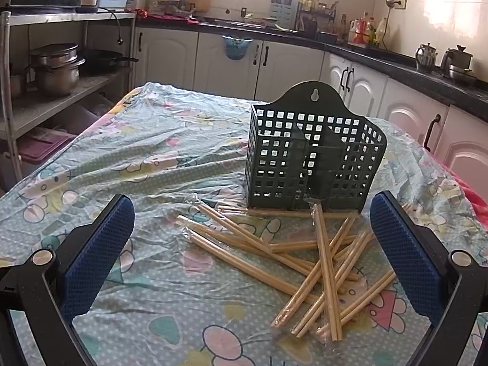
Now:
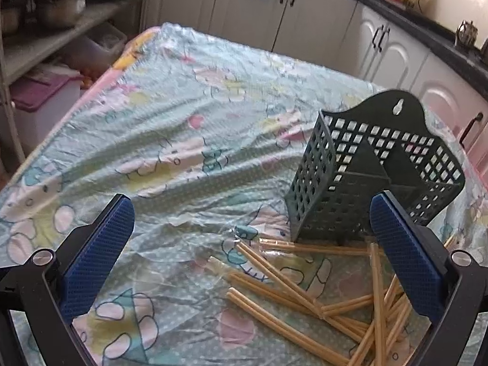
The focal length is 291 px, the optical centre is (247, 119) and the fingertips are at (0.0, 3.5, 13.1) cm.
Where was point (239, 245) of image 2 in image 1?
[202, 208]
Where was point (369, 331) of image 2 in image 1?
[315, 267]
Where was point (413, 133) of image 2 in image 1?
[337, 117]
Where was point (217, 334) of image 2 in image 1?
[181, 264]
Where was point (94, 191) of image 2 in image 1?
[93, 182]
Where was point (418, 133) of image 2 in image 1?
[342, 116]
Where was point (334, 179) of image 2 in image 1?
[271, 154]
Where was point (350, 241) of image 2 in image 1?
[297, 206]
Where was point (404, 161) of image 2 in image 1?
[336, 142]
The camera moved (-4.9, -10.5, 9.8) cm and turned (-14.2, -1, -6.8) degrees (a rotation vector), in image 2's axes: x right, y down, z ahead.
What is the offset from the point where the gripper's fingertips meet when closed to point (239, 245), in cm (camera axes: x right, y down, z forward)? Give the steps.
Match in image 1: (202, 208)
Lens distortion: small
Without the rotation = (202, 208) rotated by (14.2, 1, 6.8) degrees = (203, 128)
Disparity in y = 128 - 245 = -117 px
Pixels from centre = 128 - 119 = 9 px
Depth = (focal length * move down - pixels from centre * move ahead) / disparity = (291 * (-10.5) - 9 * 9.8) / (-117) = (-3055.5 - 88.2) / (-117) = -3143.7 / (-117) = 26.9 cm
Right of the camera ~ -0.8 cm
Down from the camera ~ 12.4 cm
From the fingertips = (right, down, depth) - fingertips = (-0.8, 12.4, 26.9) - (0.0, 3.5, 13.1) = (-0.8, 8.9, 13.8) cm
Between the fingers? no
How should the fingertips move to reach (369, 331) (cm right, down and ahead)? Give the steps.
Match in image 1: (315, 267)
Lens distortion: too large to triangulate
Depth ~ 19.6 cm
Right of the camera ~ 11.2 cm
Down from the camera ~ 19.5 cm
From the fingertips = (right, down, depth) - fingertips = (11.2, 19.5, 19.6) - (0.0, 3.5, 13.1) = (11.2, 16.0, 6.5) cm
Between the fingers? no
